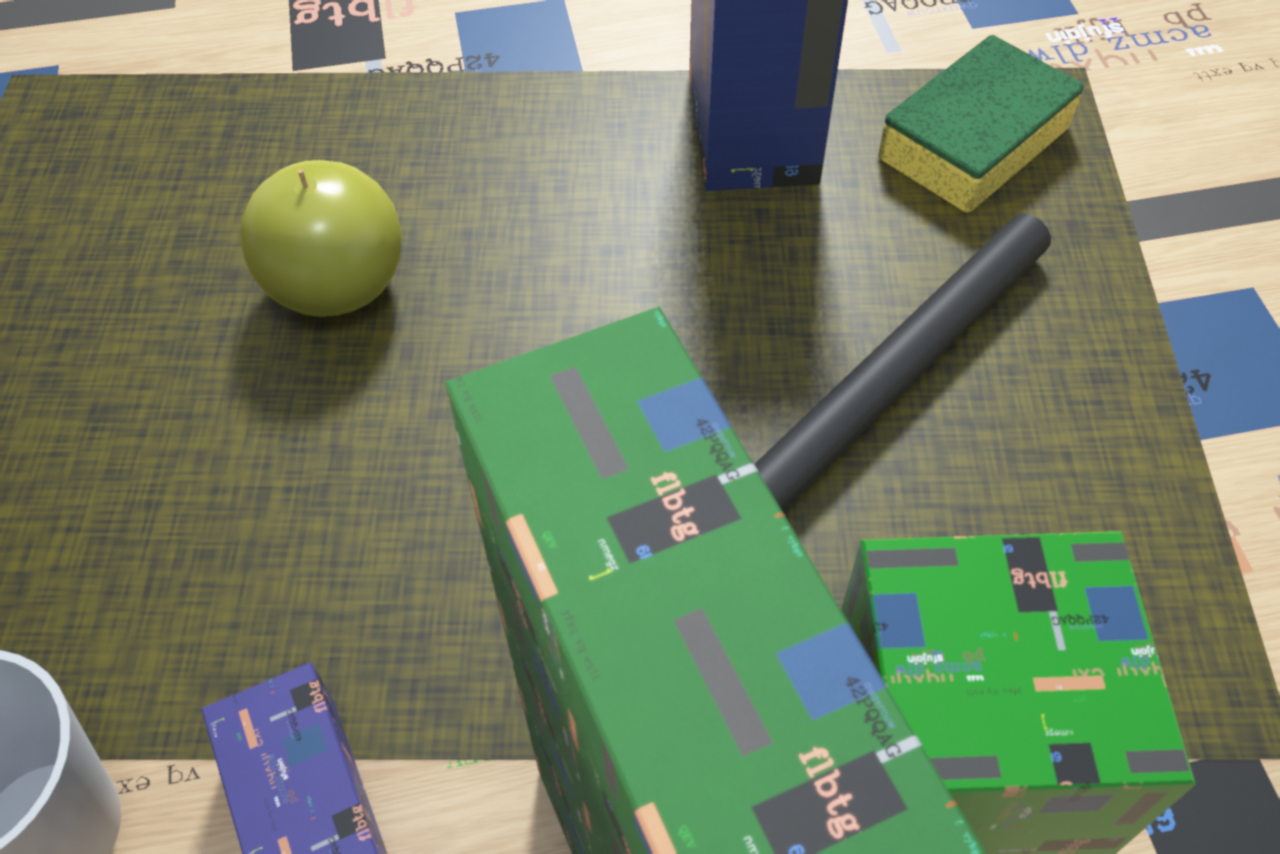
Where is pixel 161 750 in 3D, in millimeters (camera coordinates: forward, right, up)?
(502, -198, -134)

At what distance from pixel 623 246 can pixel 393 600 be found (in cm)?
23.4

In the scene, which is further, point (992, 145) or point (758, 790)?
point (992, 145)

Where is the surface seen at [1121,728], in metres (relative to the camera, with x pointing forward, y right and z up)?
(0.289, 0.115, -0.072)

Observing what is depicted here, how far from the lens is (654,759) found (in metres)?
0.224

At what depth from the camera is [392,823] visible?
48.4 centimetres

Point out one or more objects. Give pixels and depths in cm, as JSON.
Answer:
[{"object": "sponge", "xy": [979, 122], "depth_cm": 66.4}]

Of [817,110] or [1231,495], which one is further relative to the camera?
[817,110]

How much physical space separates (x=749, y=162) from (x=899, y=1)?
0.199m

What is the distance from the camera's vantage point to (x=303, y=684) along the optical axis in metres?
0.473

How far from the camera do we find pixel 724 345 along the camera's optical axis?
61.9 cm

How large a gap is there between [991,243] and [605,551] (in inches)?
17.23

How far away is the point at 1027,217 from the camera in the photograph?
0.632m

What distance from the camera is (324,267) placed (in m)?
0.581

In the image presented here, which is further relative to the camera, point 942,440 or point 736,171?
point 736,171

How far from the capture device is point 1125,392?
59.9 cm

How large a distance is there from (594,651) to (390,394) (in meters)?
0.390

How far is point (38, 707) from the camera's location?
460mm
